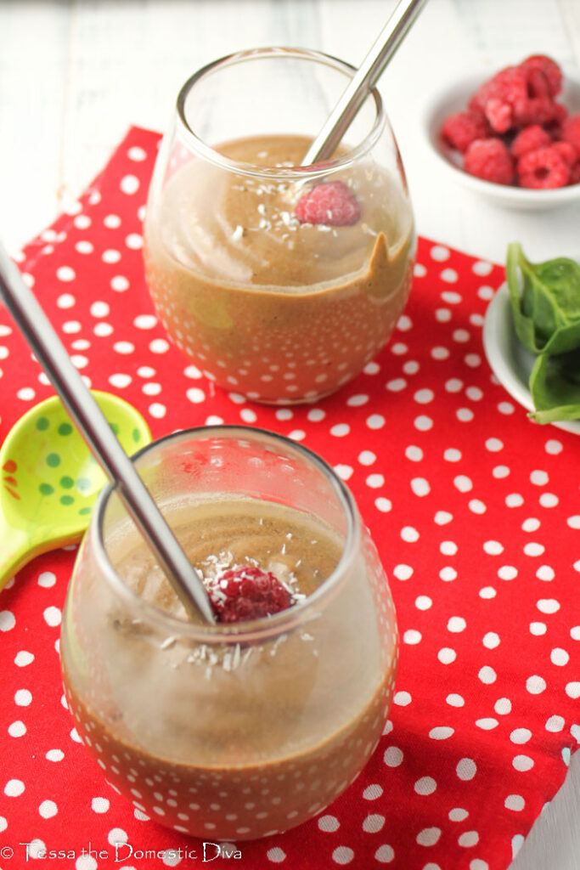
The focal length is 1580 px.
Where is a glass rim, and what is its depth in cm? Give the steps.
Pixel: (250, 625)
Opposite edges: (99, 568), (360, 532)
Size in pixels = sqrt((360 - 99)^2 + (568 - 532)^2) = 263 px
Physical size: about 7.0 cm
Distance = focal length * physical size / size in pixels = 1580 * 7.0 / 263 = 42.1 cm
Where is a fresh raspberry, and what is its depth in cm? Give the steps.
Pixel: (248, 594)
Opposite edges: (210, 596), (289, 592)
Size in pixels = sqrt((289 - 210)^2 + (596 - 592)^2) = 79 px
Physical size: about 2.2 cm
Distance = focal length * physical size / size in pixels = 1580 * 2.2 / 79 = 44.0 cm
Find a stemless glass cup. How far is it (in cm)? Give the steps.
Pixel: (239, 677)
Opposite edges: (221, 837), (242, 430)
Size in pixels = sqrt((242 - 221)^2 + (837 - 430)^2) = 408 px
Physical size: about 11.2 cm
Distance = focal length * physical size / size in pixels = 1580 * 11.2 / 408 = 43.4 cm
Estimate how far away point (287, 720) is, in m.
0.425
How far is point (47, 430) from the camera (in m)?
0.589
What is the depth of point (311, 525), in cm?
48.4
